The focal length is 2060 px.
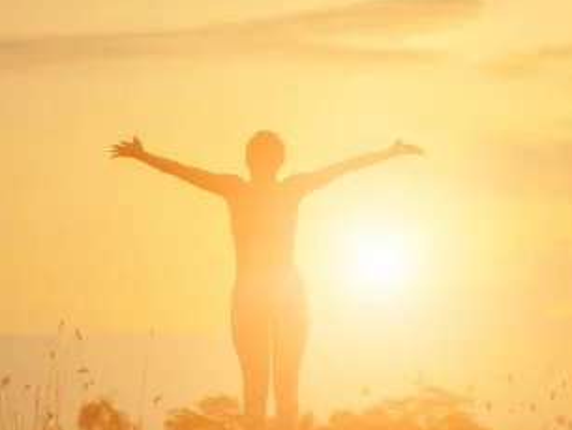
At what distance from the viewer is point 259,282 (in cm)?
1800

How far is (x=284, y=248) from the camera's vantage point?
1816cm

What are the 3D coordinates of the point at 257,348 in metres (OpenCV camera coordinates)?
(-0.25, 1.16, 17.98)

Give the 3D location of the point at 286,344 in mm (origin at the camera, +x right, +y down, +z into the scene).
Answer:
(0, 1130, 17998)

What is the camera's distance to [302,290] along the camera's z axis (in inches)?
717

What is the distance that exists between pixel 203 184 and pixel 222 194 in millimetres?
205

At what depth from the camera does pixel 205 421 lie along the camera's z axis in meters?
28.4

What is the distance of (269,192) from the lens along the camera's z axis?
18.1 meters

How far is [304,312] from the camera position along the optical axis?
59.5 ft

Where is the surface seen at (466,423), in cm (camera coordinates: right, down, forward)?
(243, 281, 2783)

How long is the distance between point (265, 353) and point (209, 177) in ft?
5.42

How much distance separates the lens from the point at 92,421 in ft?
66.0

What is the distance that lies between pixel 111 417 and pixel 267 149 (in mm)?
4332

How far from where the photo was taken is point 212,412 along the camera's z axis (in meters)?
28.4

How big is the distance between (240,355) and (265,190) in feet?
4.80

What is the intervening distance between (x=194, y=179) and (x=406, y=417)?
36.9 ft

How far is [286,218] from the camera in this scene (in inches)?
714
